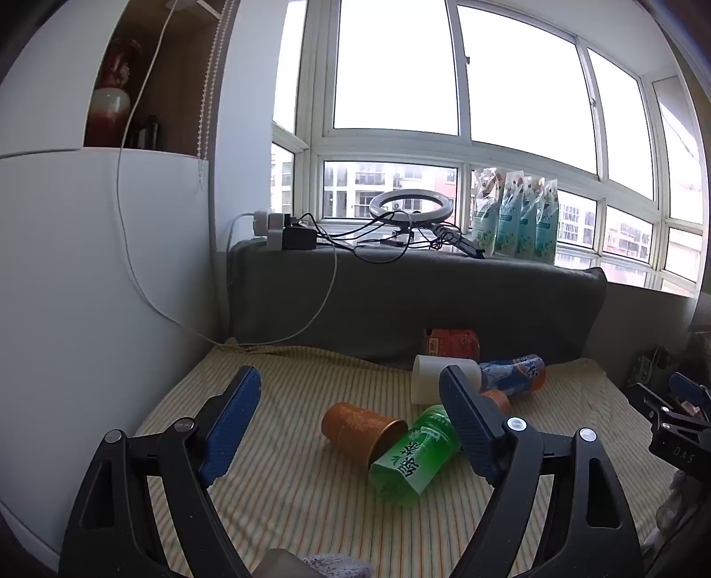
Can you tell how far the spot at pixel (465, 200) is from the camera, in cm? Leave out the unit.
Answer:
110.8
In three-dimensional space, how far apart are the striped cloth at (289, 480) and the red cup at (453, 343), in cm? Leave out the unit.
Answer:
32.2
How far does the orange cup at (362, 429) sit from the green cup at (416, 454), in cm? Leave out the unit.
Answer:
6.2
What is the depth value of the striped cloth at (289, 480), in cm? Leave out the unit.
Answer:
24.0
